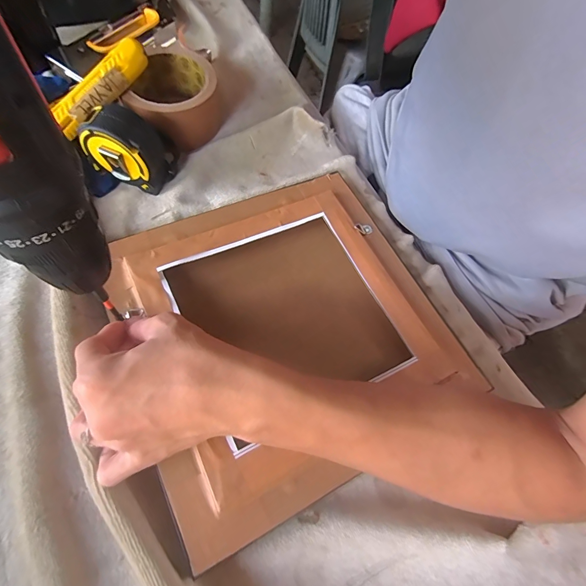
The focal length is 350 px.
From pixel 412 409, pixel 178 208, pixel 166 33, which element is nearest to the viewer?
pixel 412 409

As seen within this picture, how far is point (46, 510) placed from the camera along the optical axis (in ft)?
0.695

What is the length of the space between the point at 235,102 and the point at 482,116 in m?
0.299

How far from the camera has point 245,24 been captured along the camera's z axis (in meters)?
0.483

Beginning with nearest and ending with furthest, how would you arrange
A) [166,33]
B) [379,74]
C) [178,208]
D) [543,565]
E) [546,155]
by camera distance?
[546,155]
[543,565]
[178,208]
[166,33]
[379,74]

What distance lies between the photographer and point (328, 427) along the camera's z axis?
0.198m

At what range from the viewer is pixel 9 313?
0.885 ft

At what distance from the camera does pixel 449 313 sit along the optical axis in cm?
32.8

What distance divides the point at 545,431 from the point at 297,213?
0.245m

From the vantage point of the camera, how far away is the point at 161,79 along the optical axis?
1.257 ft

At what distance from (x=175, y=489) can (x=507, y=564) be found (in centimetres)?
22.9

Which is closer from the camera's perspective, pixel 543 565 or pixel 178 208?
pixel 543 565

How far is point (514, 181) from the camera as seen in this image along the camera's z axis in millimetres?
203

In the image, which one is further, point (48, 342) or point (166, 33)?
point (166, 33)

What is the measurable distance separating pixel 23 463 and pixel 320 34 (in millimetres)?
1269

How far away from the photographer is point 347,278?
1.025ft

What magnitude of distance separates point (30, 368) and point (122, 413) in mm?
117

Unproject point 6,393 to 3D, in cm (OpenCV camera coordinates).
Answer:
(-19.8, 6.9, 24.2)

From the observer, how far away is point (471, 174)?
0.227 meters

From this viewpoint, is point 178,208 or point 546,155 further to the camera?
point 178,208

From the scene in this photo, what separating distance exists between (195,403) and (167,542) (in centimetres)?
10.6

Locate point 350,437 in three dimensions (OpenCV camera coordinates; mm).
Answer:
(32, 82, 198)

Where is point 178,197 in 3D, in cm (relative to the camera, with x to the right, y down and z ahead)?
(-11.0, -9.1, 33.9)
